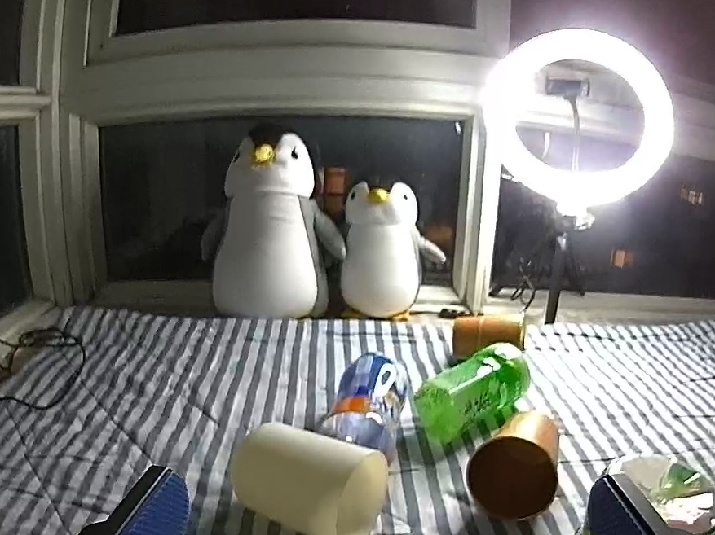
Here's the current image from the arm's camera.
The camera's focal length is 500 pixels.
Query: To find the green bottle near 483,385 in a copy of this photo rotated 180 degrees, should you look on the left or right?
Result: left
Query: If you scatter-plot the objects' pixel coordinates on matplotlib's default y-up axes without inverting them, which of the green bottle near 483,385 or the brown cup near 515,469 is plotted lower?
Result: the green bottle
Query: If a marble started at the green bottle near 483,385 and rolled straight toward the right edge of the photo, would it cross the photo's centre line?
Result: no
